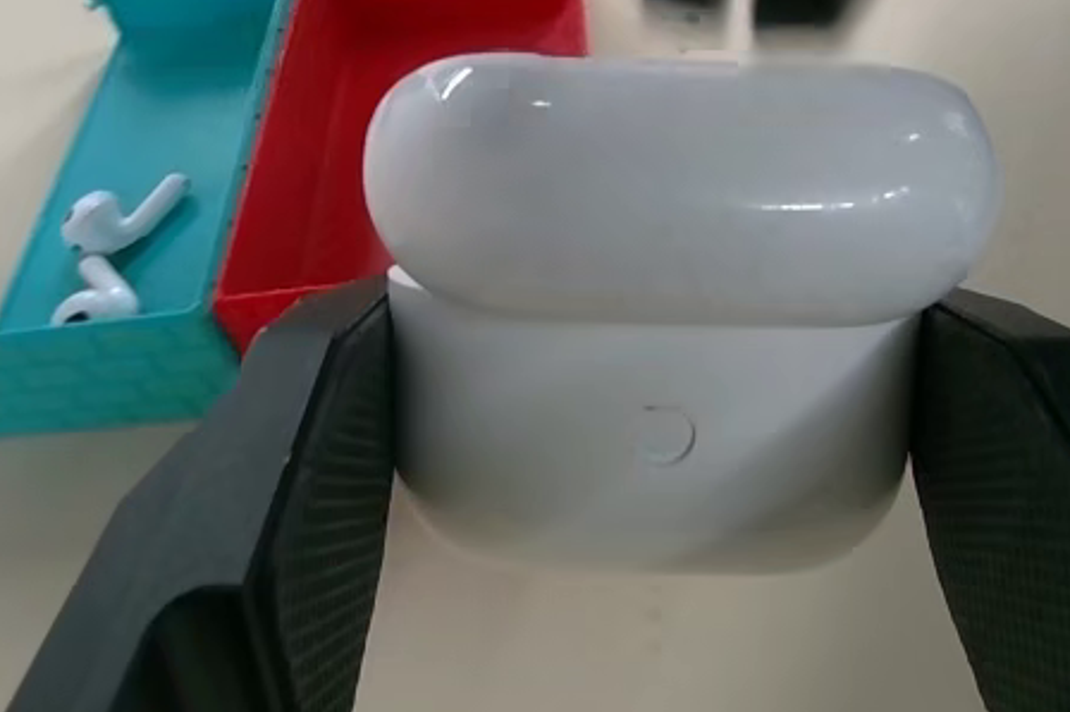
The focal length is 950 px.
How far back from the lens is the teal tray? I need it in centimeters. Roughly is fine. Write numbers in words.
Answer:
Thirty-five centimetres.
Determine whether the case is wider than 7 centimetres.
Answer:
Nope.
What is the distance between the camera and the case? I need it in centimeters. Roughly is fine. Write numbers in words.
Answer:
Eight centimetres.
